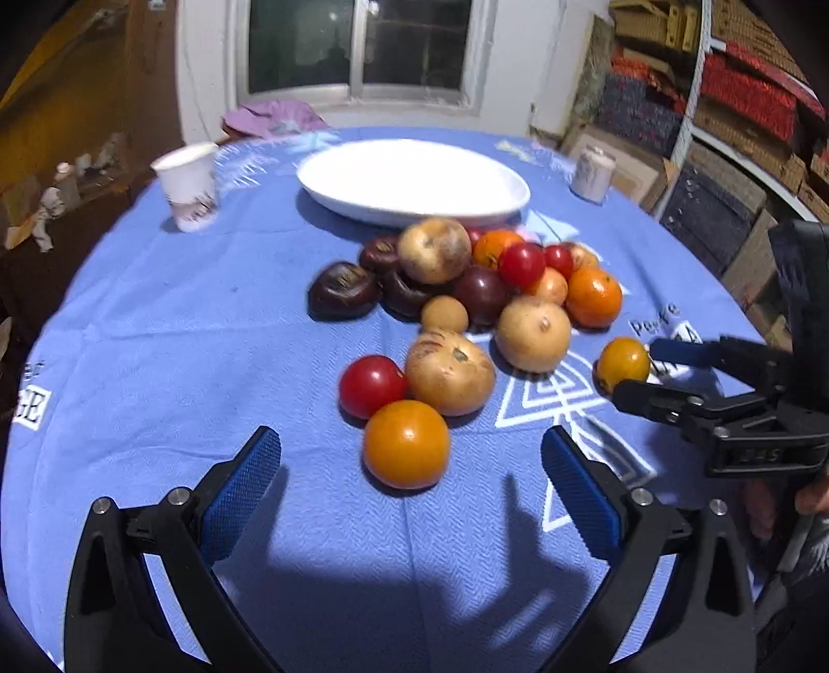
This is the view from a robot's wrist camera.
Operator: To grasp the orange tomato located at 406,444, what opening width is needed?
Robot: ~35 mm.
